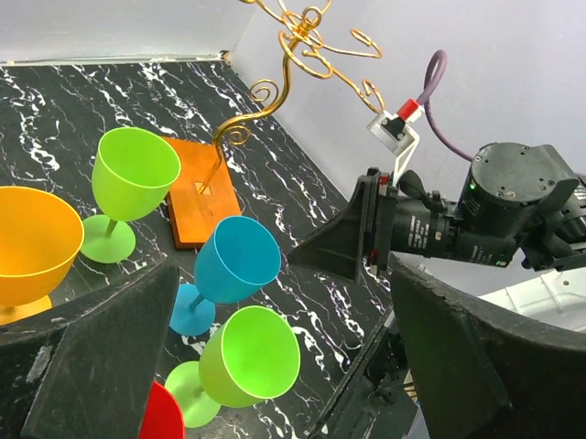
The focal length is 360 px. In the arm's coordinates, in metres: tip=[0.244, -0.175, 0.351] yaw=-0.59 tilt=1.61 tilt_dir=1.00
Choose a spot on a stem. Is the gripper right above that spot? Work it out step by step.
Stem: at (196, 302)
Where the gripper would land: (96, 428)
Error right in the image ≈ 0.068 m
Error up in the image ≈ 0.152 m
Image right, in the arm's axes = (cos(yaw), sin(yaw)) = (cos(-0.59), sin(-0.59)) = (0.831, -0.556)
Image up, in the arm's axes = (-sin(yaw), cos(yaw)) = (0.556, 0.831)
Move = error right · image right + error up · image up = 0.068 · (0.831, -0.556) + 0.152 · (0.556, 0.831) = (0.141, 0.089) m
New position = tip + move = (0.244, -0.175) + (0.141, 0.089) = (0.385, -0.086) m
Length of the move = √(0.141² + 0.089²) = 0.167 m
Lined up (within 0.02 m)? 0.167 ≥ 0.02, so no
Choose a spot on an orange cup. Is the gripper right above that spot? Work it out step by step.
Orange cup: at (41, 228)
Where the gripper would land: (96, 428)
Error right in the image ≈ -0.116 m
Error up in the image ≈ 0.119 m
Image right, in the arm's axes = (cos(yaw), sin(yaw)) = (cos(-0.59), sin(-0.59)) = (0.831, -0.556)
Image up, in the arm's axes = (-sin(yaw), cos(yaw)) = (0.556, 0.831)
Move = error right · image right + error up · image up = -0.116 · (0.831, -0.556) + 0.119 · (0.556, 0.831) = (-0.030, 0.163) m
New position = tip + move = (0.244, -0.175) + (-0.030, 0.163) = (0.214, -0.012) m
Length of the move = √((-0.030)² + 0.163²) = 0.166 m
Lined up (within 0.02 m)? 0.166 ≥ 0.02, so no
